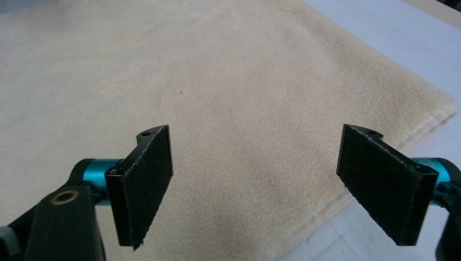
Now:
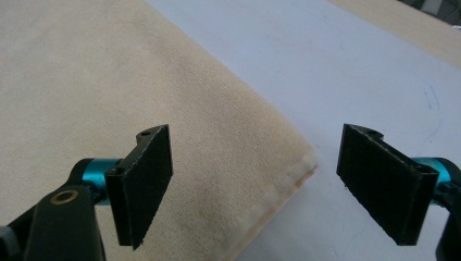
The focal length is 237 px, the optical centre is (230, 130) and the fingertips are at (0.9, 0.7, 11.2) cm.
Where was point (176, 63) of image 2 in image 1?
[333, 42]
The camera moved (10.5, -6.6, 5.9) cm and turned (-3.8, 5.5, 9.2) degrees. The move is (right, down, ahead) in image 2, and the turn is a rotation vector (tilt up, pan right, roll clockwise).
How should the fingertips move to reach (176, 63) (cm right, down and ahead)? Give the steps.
Match in image 1: (333, 42)
Lens distortion: small
Corrected for the turn = (333, 42) rotated by (3.8, -5.5, -9.2) degrees = (293, 13)
Parallax in x = 293 - 176 = 117 px
Pixels from centre = 293 - 230 = 63 px
Depth = (focal length · move right - pixels from centre · move ahead) / parallax = (237 · 10.5 - 63 · 5.9) / 117 = (2488.5 - 371.7) / 117 = 2116.8 / 117 = 18.1 cm
Right of the camera = (x - centre x) · depth / focal length = (176 - 230) · 18.1 / 237 = -4.1 cm
Down from the camera = (y - centre y) · depth / focal length = (63 - 130) · 18.1 / 237 = -5.1 cm
Offset = (right, down, depth) - fingertips = (-4.1, -5.1, 18.1) - (0.9, 0.7, 11.2) = (-5.0, -5.8, 6.9) cm
Between the fingers? no
